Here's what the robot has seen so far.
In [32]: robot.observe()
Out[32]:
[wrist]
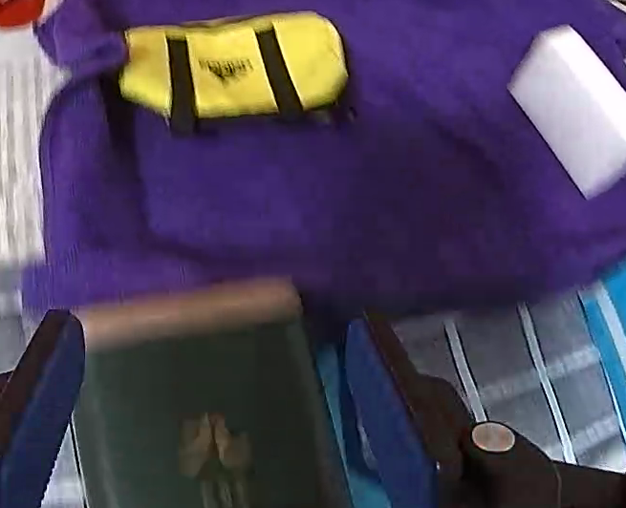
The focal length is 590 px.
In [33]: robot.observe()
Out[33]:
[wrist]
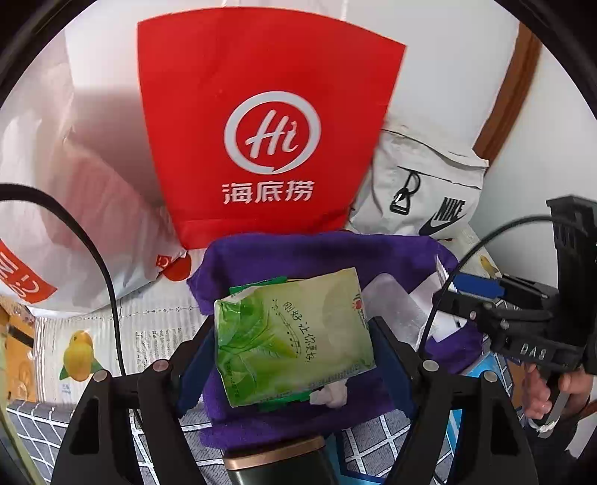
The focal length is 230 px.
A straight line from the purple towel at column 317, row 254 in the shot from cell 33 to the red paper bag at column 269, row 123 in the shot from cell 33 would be 16.9cm long.
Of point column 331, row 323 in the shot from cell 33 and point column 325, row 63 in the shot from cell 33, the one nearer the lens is point column 331, row 323 in the shot from cell 33.
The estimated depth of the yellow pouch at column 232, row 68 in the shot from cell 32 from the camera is 27.6cm.
